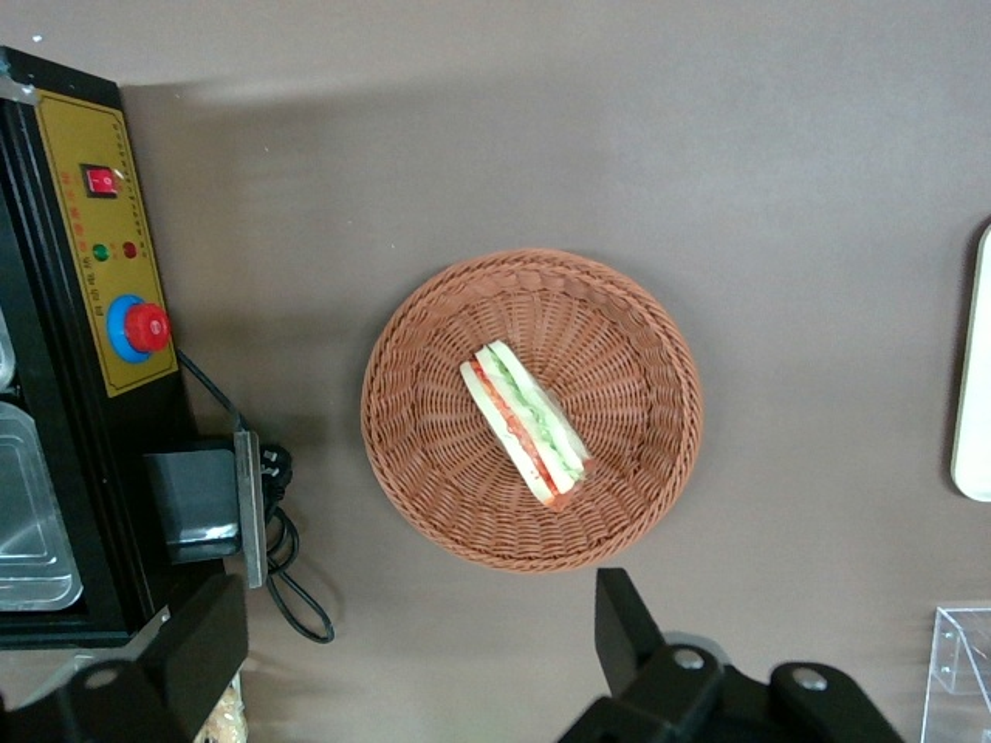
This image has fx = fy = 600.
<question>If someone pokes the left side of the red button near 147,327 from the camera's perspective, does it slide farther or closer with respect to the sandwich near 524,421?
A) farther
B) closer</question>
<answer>B) closer</answer>
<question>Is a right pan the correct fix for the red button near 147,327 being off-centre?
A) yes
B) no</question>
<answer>B) no</answer>
